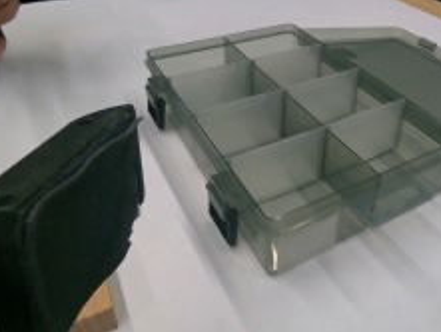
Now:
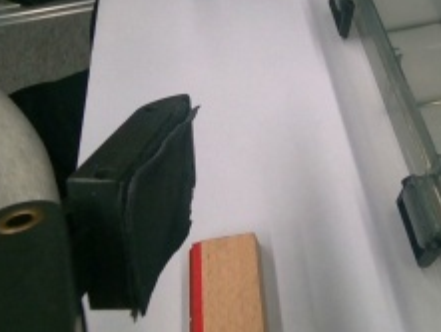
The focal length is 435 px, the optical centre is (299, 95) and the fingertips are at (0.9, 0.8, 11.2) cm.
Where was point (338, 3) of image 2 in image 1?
[153, 103]
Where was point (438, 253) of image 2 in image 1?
[235, 220]
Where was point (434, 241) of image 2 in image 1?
[229, 209]
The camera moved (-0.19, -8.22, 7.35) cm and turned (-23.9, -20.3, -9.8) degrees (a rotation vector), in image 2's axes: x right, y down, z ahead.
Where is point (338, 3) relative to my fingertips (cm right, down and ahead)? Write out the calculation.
Same point in image 1: (153, 103)
Lens distortion: small
Without the rotation = (153, 103) rotated by (23.9, 20.3, 9.8) degrees = (325, -98)
Disparity in y = -98 - 3 = -101 px
Pixels from centre = -98 - 95 = -193 px
Depth = (focal length * move down - pixels from centre * move ahead) / disparity = (435 * (-8.22) - (-193) * 7.35) / (-101) = (-3575.7 - (-1418.55)) / (-101) = -2157.15 / (-101) = 21.4 cm
Right of the camera = (x - centre x) * depth / focal length = (338 - 299) * 21.4 / 435 = 1.9 cm
Down from the camera = (y - centre y) * depth / focal length = (3 - 95) * 21.4 / 435 = -4.5 cm
From the fingertips = (right, down, depth) - fingertips = (1.9, -4.5, 21.4) - (0.9, 0.8, 11.2) = (1.0, -5.3, 10.2) cm
Is that point where the fingertips would close? no
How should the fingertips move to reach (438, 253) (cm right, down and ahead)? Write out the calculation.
Same point in image 1: (235, 220)
Lens distortion: small
Without the rotation = (235, 220) rotated by (23.9, 20.3, 9.8) degrees = (388, 35)
Disparity in y = 35 - 253 = -218 px
Pixels from centre = 35 - 95 = -60 px
Depth = (focal length * move down - pixels from centre * move ahead) / disparity = (435 * (-8.22) - (-60) * 7.35) / (-218) = (-3575.7 - (-441)) / (-218) = -3134.7 / (-218) = 14.4 cm
Right of the camera = (x - centre x) * depth / focal length = (438 - 299) * 14.4 / 435 = 4.6 cm
Down from the camera = (y - centre y) * depth / focal length = (253 - 95) * 14.4 / 435 = 5.2 cm
From the fingertips = (right, down, depth) - fingertips = (4.6, 5.2, 14.4) - (0.9, 0.8, 11.2) = (3.7, 4.4, 3.2) cm
Is that point where the fingertips would close? no
